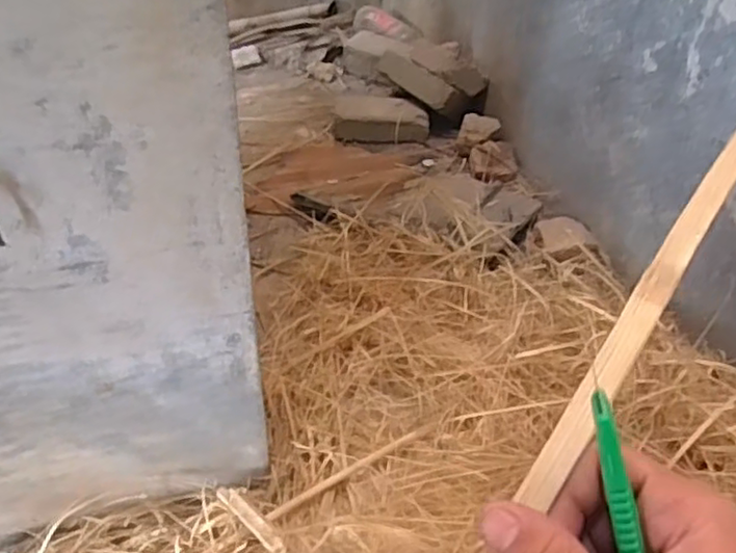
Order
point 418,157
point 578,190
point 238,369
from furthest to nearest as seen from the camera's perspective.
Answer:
point 418,157
point 578,190
point 238,369

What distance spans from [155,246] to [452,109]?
1.026 m

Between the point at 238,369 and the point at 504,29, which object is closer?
the point at 238,369

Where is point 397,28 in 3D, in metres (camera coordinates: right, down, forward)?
(0.075, -0.629, 1.737)

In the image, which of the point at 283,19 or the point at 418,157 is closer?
the point at 418,157

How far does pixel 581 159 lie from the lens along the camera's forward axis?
4.118ft

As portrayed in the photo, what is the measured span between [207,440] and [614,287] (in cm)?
72.6

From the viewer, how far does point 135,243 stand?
572 mm

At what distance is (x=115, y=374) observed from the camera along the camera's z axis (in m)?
0.668

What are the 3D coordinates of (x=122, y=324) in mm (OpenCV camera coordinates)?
(-225, 44, 627)

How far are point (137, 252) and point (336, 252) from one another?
589 millimetres

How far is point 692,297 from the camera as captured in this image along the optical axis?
3.328ft

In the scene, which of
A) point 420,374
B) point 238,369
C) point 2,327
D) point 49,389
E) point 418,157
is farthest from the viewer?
point 418,157

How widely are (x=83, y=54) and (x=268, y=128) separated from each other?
1067 millimetres

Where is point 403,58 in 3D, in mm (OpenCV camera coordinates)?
(80, -484, 1521)

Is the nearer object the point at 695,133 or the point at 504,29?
the point at 695,133

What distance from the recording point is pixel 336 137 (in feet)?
4.897

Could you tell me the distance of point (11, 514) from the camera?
75.4cm

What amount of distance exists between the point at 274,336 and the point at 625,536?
0.845 metres

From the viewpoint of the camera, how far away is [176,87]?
1.614 feet

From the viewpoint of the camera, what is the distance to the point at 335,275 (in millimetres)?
1119

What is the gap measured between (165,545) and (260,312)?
397 mm

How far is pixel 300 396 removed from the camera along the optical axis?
974 mm
